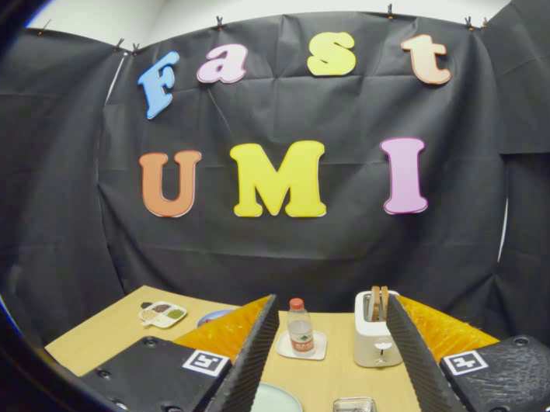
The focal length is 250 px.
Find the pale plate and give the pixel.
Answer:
(273,410)

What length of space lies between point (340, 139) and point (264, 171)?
303mm

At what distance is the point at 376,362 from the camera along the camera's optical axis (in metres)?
0.432

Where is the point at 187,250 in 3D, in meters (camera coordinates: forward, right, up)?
(1.003, -0.379, -0.214)

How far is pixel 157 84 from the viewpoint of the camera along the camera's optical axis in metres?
0.974

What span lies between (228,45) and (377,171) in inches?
35.52

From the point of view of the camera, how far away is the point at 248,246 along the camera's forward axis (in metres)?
0.943

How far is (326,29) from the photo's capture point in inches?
30.34

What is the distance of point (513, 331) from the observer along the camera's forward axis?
17.60 inches

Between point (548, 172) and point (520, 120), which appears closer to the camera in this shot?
point (548, 172)

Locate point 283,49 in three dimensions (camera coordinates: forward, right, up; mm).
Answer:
(826, -9, 721)

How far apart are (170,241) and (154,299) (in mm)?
302

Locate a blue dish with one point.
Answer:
(214,316)

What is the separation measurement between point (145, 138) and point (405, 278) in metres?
1.291

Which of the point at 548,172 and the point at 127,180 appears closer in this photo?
the point at 548,172

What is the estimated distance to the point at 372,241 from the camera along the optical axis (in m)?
0.823

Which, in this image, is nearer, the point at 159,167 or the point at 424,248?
the point at 424,248

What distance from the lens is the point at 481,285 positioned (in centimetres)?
67.7

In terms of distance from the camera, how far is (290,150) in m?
0.877
